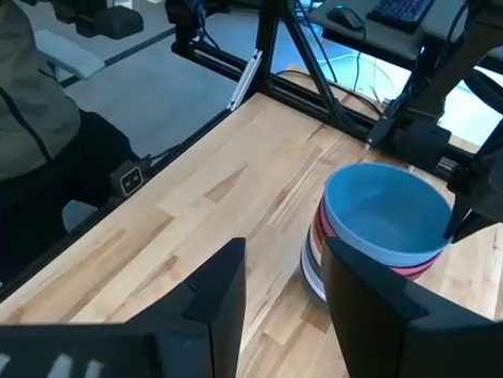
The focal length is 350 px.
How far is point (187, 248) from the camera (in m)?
0.576
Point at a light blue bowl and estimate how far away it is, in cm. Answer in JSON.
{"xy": [387, 211], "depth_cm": 44.8}
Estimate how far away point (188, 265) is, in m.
0.557
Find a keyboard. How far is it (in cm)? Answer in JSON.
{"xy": [399, 16], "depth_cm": 108.4}
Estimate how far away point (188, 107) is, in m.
2.132
